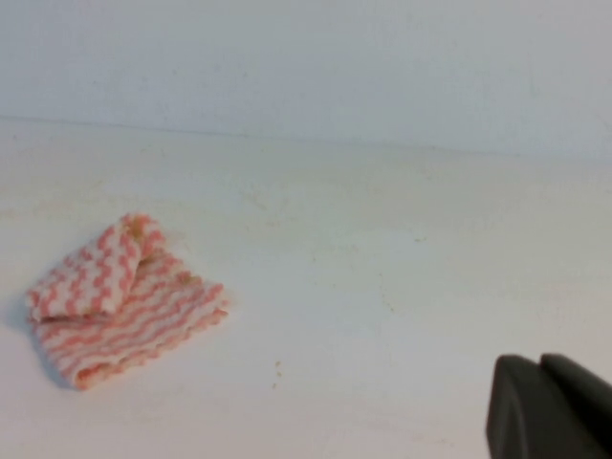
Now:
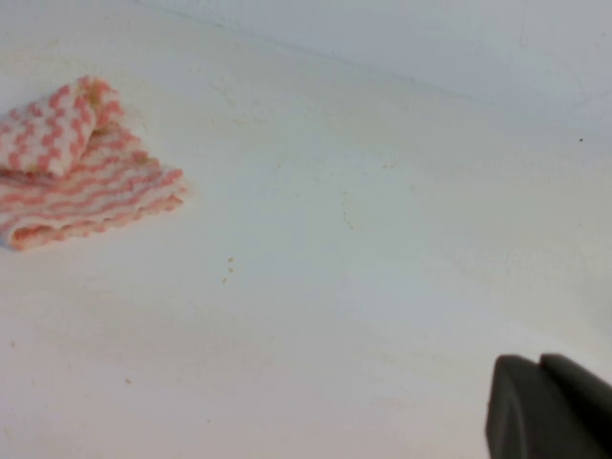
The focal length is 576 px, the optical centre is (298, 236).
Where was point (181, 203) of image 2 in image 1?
[225, 314]
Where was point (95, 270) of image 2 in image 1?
[153, 396]
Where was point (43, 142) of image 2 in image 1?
[95, 284]
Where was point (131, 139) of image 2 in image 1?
[174, 262]
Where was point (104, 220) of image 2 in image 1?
[157, 346]
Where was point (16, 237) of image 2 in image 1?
[80, 378]
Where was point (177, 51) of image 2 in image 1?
[208, 168]
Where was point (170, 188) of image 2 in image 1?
[213, 304]
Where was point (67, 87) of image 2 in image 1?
[112, 227]
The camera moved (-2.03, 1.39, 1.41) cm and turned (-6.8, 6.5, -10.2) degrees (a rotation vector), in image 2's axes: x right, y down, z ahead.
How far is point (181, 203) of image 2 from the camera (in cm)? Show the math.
Match in image 1: (225, 314)
Lens distortion: small
Without the rotation = (225, 314) rotated by (6.8, -6.5, 10.2) degrees = (152, 226)
Disparity in x = 152 - 181 = -29 px
Pixels from centre = 152 - 298 = -146 px
Depth = (focal length * move right - pixels from centre * move ahead) / disparity = (576 * (-2.03) - (-146) * 1.41) / (-29) = (-1169.28 - (-205.86)) / (-29) = -963.42 / (-29) = 33.2 cm
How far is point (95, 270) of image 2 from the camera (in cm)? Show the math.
Match in image 1: (153, 396)
Lens distortion: small
Without the rotation = (153, 396) rotated by (6.8, -6.5, 10.2) degrees = (65, 295)
Disparity in x = 65 - 95 = -30 px
Pixels from centre = 65 - 298 = -233 px
Depth = (focal length * move right - pixels from centre * move ahead) / disparity = (576 * (-2.03) - (-233) * 1.41) / (-30) = (-1169.28 - (-328.53)) / (-30) = -840.75 / (-30) = 28.0 cm
